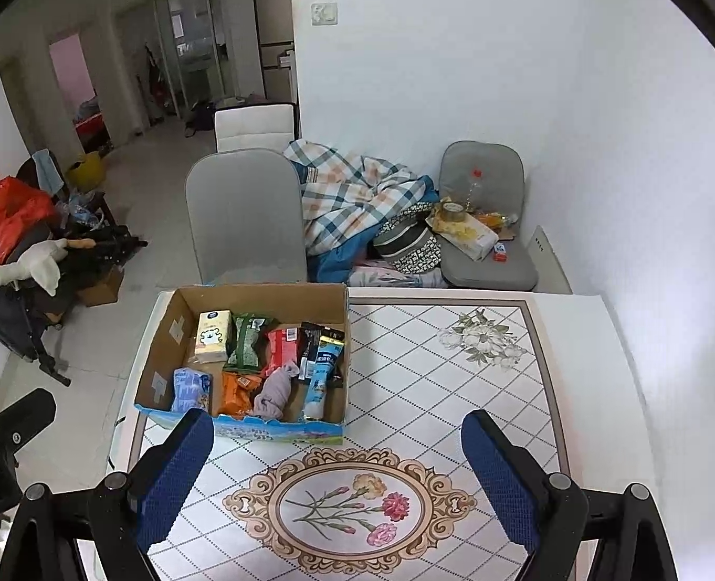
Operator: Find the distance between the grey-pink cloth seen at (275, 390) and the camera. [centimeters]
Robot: 49 centimeters
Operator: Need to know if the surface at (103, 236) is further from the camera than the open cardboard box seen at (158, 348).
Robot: Yes
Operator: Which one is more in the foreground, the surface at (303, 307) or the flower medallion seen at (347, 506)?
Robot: The flower medallion seen at (347, 506)
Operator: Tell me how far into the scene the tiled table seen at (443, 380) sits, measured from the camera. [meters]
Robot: 0.56 meters
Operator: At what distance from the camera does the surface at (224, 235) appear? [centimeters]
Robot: 99 centimeters
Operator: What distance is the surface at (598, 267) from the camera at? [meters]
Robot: 0.79 meters
